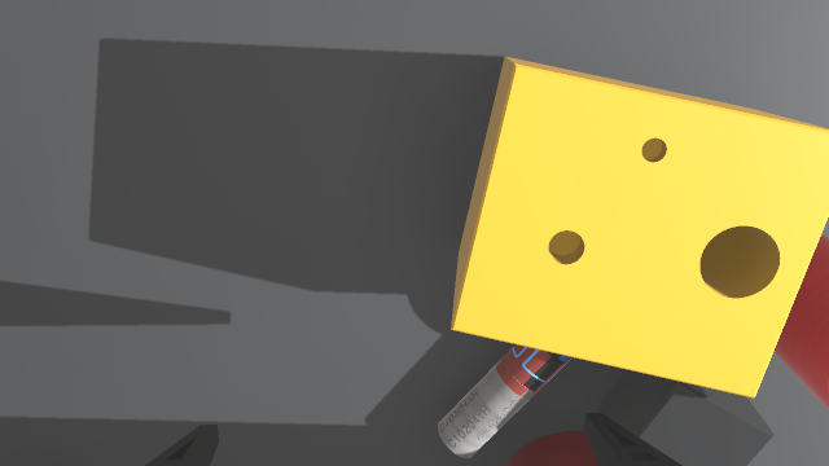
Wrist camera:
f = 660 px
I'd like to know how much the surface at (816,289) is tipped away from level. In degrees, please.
90
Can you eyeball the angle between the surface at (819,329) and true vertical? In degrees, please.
0
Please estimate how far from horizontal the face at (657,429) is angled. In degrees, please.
0
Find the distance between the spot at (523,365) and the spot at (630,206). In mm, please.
73
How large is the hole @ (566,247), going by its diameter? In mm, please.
7
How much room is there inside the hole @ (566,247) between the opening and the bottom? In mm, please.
6
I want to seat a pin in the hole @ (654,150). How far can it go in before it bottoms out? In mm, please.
3
